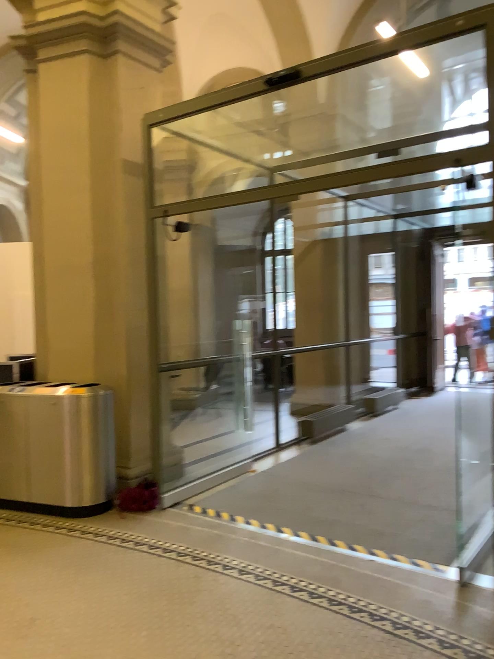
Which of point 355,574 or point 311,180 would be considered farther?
point 311,180

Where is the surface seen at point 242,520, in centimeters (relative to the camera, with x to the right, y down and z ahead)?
(-5, 146, 417)

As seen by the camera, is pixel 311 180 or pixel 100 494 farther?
pixel 100 494

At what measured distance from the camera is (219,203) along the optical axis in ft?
14.1

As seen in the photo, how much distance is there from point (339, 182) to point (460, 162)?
2.56 ft

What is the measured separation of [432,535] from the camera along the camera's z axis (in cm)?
380

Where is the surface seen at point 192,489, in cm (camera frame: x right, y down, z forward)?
(-50, 145, 494)

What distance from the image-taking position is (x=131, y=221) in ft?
16.4

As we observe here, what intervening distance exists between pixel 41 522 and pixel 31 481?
15.2 inches

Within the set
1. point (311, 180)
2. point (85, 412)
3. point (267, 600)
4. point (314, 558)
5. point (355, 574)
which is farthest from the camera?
point (85, 412)

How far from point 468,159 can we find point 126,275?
302 cm

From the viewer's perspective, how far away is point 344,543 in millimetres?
3719

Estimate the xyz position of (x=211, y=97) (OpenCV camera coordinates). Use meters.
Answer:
(-0.29, -1.80, 4.30)

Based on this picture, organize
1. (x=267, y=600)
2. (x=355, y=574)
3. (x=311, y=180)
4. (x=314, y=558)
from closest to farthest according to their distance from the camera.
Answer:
(x=267, y=600)
(x=355, y=574)
(x=314, y=558)
(x=311, y=180)

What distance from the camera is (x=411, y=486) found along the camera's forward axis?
476cm

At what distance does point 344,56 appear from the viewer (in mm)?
3543

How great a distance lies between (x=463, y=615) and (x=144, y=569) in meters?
1.84

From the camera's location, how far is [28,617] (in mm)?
2893

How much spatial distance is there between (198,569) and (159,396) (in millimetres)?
1686

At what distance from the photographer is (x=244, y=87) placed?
4168 millimetres

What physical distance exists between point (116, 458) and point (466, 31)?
13.7 ft

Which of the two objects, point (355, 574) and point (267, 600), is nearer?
point (267, 600)

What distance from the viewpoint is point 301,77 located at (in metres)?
3.80
